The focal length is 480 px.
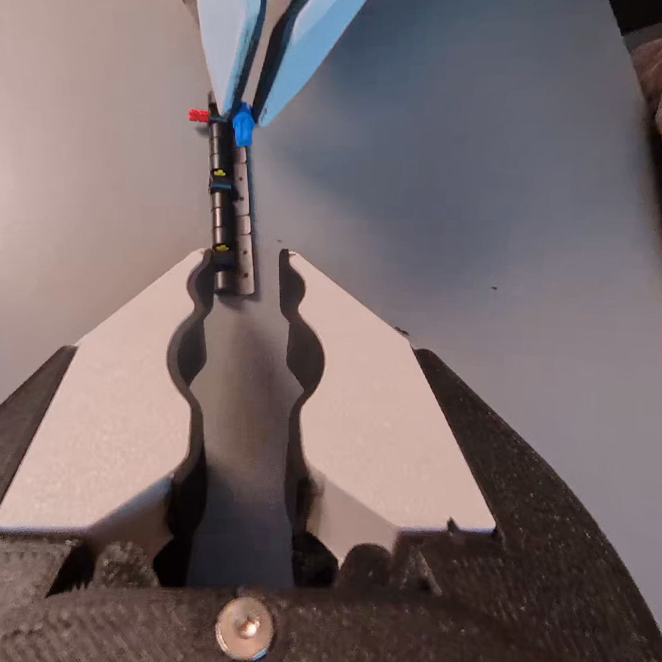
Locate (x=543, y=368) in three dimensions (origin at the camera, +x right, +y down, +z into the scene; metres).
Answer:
(0.075, 0.013, 0.197)

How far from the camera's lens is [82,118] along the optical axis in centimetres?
16.8

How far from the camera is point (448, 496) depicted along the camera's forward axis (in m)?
0.074

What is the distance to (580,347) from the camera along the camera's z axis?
20.5cm

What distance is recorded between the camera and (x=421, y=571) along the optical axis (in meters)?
0.065

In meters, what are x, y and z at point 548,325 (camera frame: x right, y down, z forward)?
(0.080, -0.004, 0.204)

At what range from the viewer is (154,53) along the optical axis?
0.616ft

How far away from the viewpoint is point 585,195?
23.4 cm

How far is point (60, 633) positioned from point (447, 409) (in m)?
0.064

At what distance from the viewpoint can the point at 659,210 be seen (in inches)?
9.61

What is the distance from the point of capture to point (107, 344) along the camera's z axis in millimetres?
89

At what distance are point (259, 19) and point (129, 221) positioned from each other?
0.083m

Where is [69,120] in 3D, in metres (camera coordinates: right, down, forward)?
(-0.103, -0.082, 0.166)

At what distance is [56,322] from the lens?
5.63 inches
